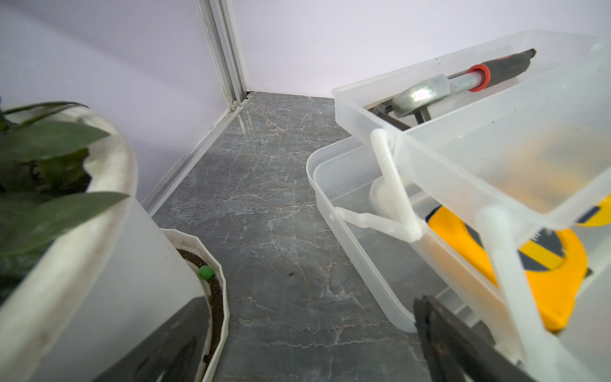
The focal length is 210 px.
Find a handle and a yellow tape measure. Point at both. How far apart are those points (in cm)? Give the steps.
Handle: at (499, 69), depth ≈ 15.5 cm
Yellow tape measure: at (554, 259), depth ≈ 9.5 cm
Difference across the image ≈ 11.4 cm
Depth difference = 15.5 - 9.5 = 6.0 cm
Straight-line distance = √(difference across the image² + depth difference²) = √(11.4² + 6.0²) = 12.9 cm
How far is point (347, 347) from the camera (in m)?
0.155
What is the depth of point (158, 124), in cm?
29.1
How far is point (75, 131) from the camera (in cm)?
7.2
